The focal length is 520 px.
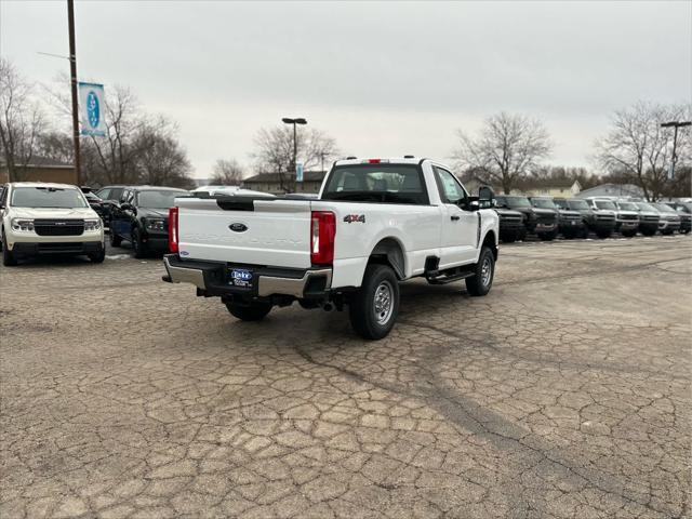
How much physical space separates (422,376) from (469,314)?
2656mm

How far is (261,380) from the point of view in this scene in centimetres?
443

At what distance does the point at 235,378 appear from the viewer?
445cm

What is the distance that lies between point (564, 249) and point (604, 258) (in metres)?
2.85

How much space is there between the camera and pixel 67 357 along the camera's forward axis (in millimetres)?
5051

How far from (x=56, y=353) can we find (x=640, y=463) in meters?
5.10

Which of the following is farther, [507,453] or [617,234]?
[617,234]

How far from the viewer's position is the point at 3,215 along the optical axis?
10.6 m

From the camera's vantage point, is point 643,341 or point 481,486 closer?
point 481,486

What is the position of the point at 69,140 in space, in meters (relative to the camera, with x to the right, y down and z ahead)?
(-27.80, -12.02, 52.34)

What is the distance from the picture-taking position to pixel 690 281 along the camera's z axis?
10406 mm

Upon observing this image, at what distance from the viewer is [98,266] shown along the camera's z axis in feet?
35.9

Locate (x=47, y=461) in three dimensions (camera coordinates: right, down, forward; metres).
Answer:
(-1.79, 1.21, 3.12)

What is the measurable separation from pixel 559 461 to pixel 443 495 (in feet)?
2.83

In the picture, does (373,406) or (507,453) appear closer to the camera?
(507,453)

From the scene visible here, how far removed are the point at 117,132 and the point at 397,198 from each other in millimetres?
45448

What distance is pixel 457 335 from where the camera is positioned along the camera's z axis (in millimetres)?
5895

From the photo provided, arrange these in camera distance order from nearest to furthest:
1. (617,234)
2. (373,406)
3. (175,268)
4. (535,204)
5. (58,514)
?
(58,514)
(373,406)
(175,268)
(535,204)
(617,234)

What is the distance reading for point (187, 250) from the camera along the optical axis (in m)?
5.41

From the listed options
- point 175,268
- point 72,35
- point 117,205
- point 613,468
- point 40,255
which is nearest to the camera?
point 613,468

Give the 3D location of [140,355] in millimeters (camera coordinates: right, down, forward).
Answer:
(-2028, 942, 5121)

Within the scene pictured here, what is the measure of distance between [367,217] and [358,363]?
1.41 meters

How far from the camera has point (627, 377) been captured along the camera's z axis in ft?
15.1
